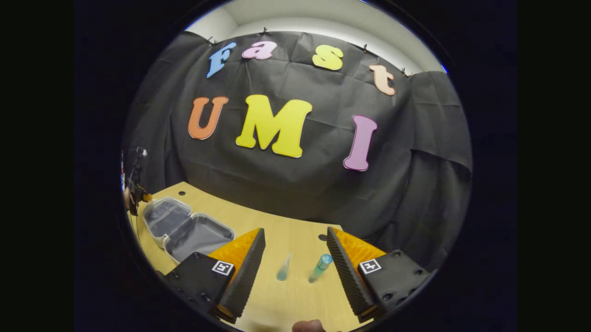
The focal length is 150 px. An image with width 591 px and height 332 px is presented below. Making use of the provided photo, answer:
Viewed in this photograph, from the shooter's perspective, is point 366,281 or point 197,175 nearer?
point 366,281

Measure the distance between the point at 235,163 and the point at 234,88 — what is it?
53.6 centimetres

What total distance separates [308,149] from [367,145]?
0.315 metres

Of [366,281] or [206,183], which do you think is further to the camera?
[206,183]

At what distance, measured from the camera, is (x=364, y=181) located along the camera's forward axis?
2.537 feet

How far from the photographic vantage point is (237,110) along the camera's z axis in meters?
0.742

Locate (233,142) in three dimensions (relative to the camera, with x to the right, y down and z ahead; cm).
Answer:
(-32.0, -23.4, 76.9)

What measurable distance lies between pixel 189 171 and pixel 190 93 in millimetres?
644

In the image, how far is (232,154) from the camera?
2.554 feet

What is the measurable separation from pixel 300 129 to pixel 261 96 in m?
0.327

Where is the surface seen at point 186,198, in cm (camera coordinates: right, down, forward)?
(-60.7, 12.3, 70.8)

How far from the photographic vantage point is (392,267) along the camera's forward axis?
5.8 cm

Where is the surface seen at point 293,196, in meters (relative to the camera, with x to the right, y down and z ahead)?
(0.010, 0.098, 0.795)

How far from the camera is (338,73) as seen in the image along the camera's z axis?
0.640 metres

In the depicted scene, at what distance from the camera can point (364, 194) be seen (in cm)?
79.5

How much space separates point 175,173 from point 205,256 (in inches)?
43.97

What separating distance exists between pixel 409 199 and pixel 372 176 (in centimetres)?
36.4

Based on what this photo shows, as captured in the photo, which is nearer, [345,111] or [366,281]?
[366,281]

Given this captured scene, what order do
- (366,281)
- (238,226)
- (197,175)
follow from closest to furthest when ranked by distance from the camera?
(366,281) → (238,226) → (197,175)

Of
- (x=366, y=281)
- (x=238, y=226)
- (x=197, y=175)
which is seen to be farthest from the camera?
(x=197, y=175)

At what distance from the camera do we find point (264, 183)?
0.788 m

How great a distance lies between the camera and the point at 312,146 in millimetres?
719

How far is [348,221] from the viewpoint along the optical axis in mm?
832
